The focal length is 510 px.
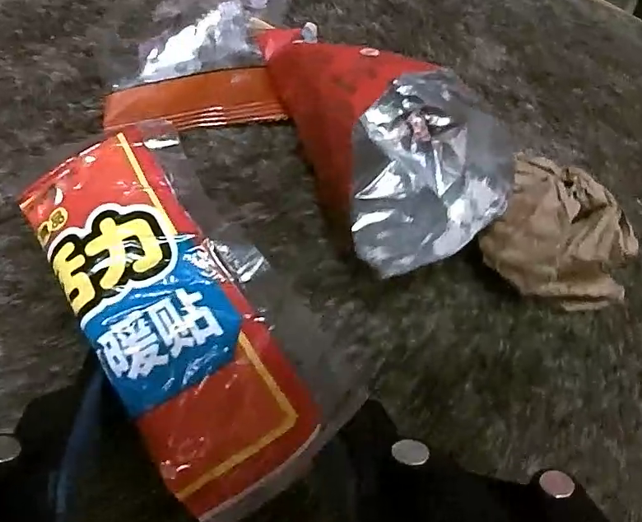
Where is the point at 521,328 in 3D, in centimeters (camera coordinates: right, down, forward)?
(6.5, 2.2, 15.4)

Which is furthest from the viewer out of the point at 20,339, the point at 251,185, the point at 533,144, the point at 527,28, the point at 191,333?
the point at 527,28

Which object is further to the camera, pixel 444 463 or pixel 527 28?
pixel 527 28

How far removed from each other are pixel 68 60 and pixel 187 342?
0.149 meters

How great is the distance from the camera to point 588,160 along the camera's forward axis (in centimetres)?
21.8

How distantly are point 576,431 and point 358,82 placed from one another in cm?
11.9

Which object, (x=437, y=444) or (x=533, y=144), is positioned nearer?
(x=437, y=444)

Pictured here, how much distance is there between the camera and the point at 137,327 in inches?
3.69

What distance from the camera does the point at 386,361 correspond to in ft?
0.454

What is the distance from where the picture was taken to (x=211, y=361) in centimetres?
9.2

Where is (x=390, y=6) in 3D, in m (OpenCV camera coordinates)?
(0.044, -0.135, 0.252)

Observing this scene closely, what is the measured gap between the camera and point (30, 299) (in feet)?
0.398

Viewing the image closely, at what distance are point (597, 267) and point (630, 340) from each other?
0.049m

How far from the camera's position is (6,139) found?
5.84 inches

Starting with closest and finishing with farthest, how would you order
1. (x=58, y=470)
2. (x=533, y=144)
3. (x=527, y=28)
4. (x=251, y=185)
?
1. (x=58, y=470)
2. (x=251, y=185)
3. (x=533, y=144)
4. (x=527, y=28)

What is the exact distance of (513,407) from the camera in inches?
5.45

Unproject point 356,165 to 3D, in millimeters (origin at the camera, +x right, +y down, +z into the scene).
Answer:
(8, -21, 109)

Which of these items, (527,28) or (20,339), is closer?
(20,339)

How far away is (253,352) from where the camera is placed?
93 mm

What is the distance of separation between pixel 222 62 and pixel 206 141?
30mm

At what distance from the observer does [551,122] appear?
228 mm

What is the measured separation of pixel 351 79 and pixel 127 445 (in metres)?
0.101

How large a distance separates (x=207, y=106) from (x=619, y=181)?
19.3 cm
